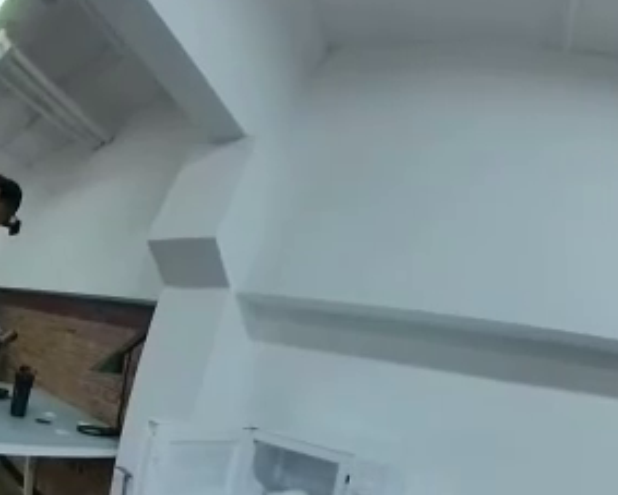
What's the camera's distance to the microwave near (300, 474) (feet)? 3.2
Quick one: depth of the point at (577, 243) (feet)? 3.0
i need the depth for the point at (291, 441)
(Unit: feet) 2.7
How do the point at (391, 188) and the point at (112, 286) compare, which is closer to the camera? point at (391, 188)
